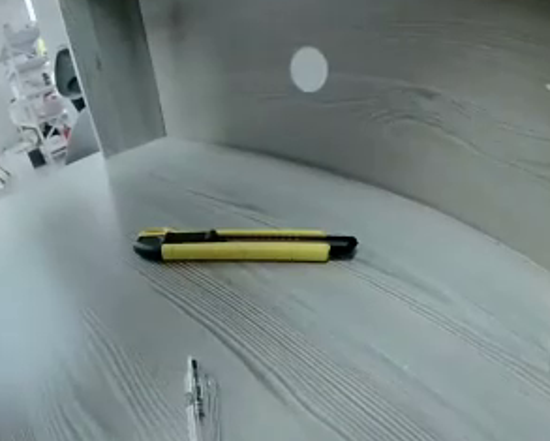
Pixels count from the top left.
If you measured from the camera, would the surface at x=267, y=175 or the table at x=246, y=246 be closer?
The table at x=246, y=246.
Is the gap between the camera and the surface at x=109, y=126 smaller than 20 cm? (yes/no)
No.
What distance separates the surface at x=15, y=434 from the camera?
7.3 cm.
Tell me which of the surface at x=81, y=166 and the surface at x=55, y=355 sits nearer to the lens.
The surface at x=55, y=355.
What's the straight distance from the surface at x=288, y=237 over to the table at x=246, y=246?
3.2 cm.
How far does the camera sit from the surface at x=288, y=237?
21.1 cm.
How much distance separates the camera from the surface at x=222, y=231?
21.1 cm.
